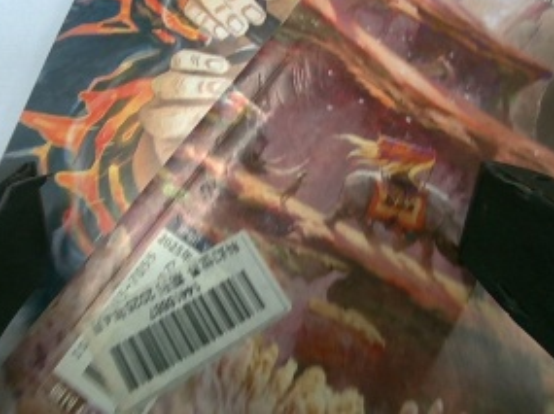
Along whichever side is longest, how long is the barcode label seen at column 189, row 329?
A. 12.2 cm
B. 3.2 cm
C. 5.0 cm
D. 7.8 cm
B
